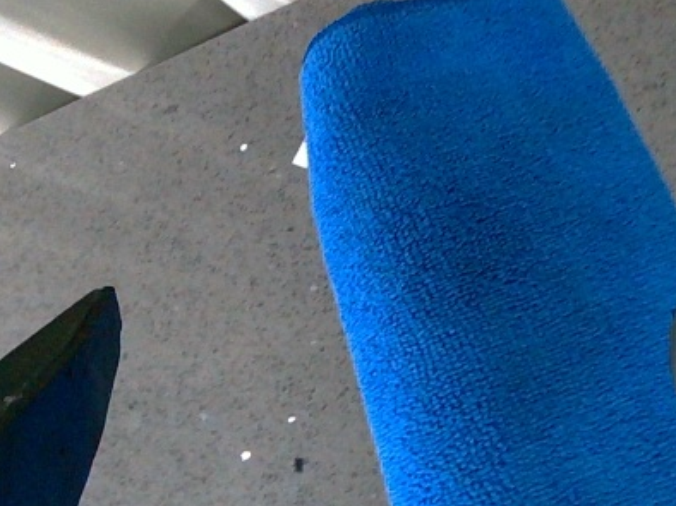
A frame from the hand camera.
How much left-right adjustment before the fingers are lined up with the towel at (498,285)? 4.0 centimeters to the right
Suppose you drive the end effector forward by 10 centimeters. Would you still come up short of the towel? (yes/no) No
